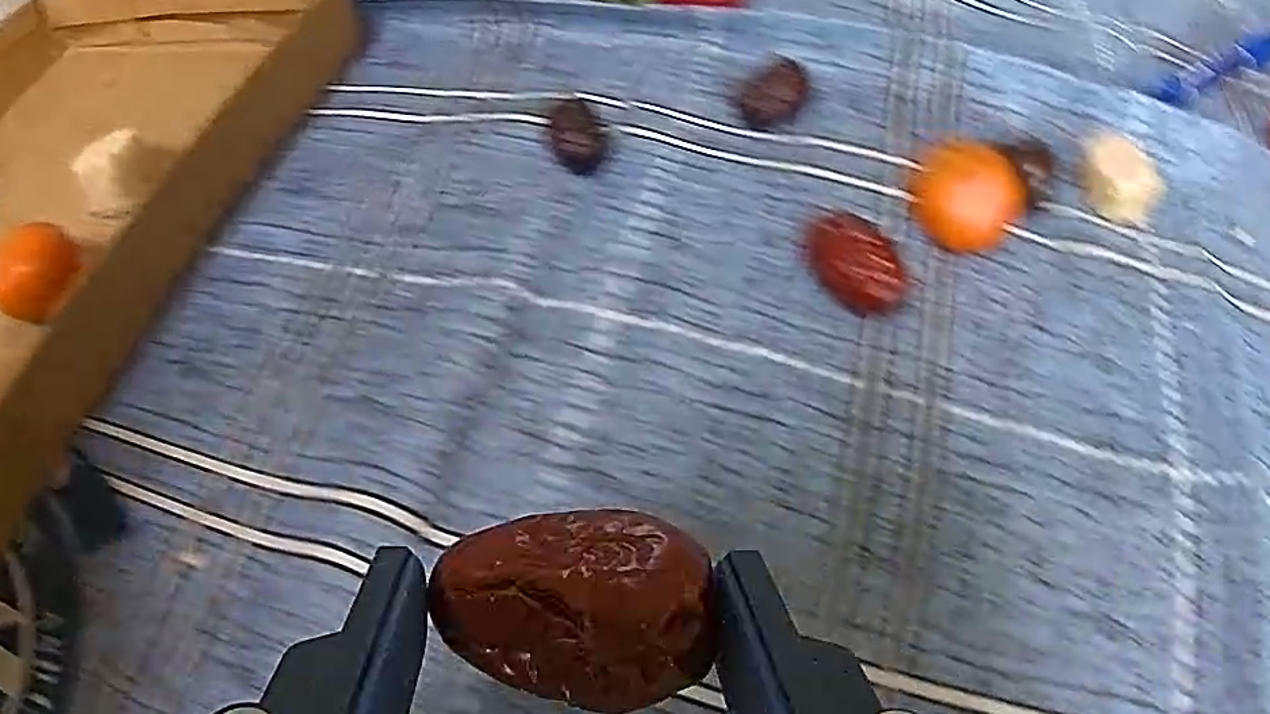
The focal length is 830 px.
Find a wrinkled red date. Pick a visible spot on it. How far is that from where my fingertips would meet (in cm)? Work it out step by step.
Where the fingertips would meet: at (567, 580), depth ≈ 12.9 cm
Wrinkled red date: at (591, 613), depth ≈ 10.3 cm
Forward = object depth - fingertip depth = 10.3 - 12.9 = -2.6 cm
Right of the fingertips ≈ 0.3 cm
Down from the fingertips ≈ -0.3 cm
Total distance = √(forward² + right² + down²) = √((-2.6)² + 0.3² + (-0.3)²) = 2.6 cm
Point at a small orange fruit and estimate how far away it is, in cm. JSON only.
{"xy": [967, 192], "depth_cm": 20.1}
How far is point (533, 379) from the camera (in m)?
0.207
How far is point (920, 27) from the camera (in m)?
0.282
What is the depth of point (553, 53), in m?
0.292
